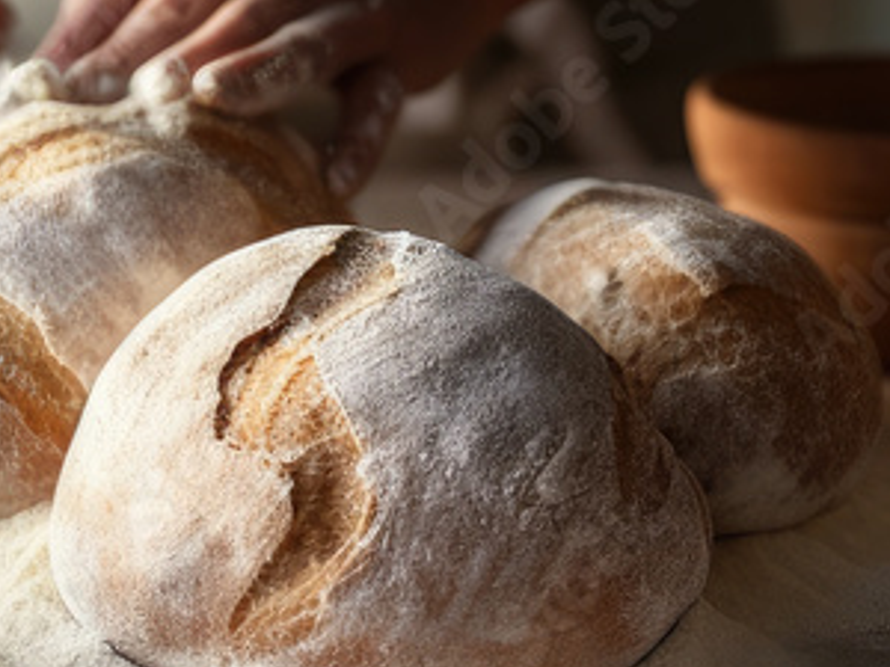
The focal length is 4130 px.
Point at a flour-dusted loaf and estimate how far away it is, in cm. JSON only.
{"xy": [372, 487], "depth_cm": 111.9}
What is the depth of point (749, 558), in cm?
123.0
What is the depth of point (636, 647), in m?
1.146
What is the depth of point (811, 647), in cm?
118.9
